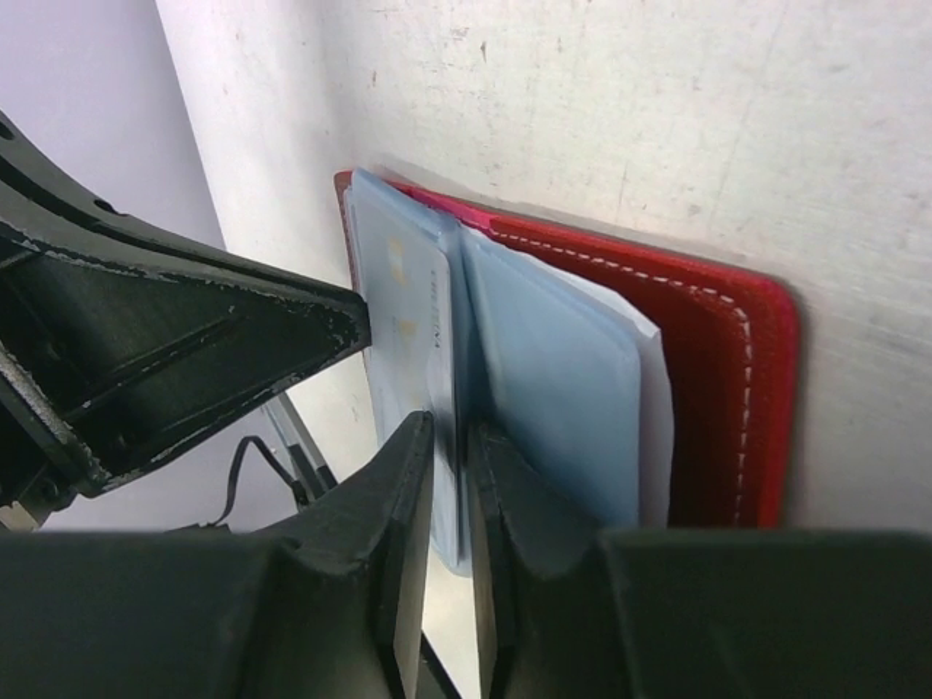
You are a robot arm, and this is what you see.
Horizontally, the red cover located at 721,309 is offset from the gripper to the right.
